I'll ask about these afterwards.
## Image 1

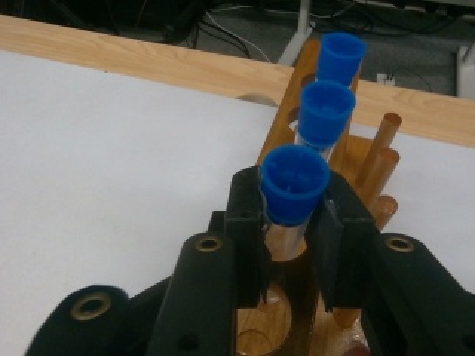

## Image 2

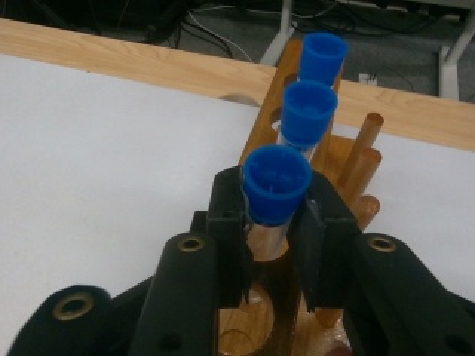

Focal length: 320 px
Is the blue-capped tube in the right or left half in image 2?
right

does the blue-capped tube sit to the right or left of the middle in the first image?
right

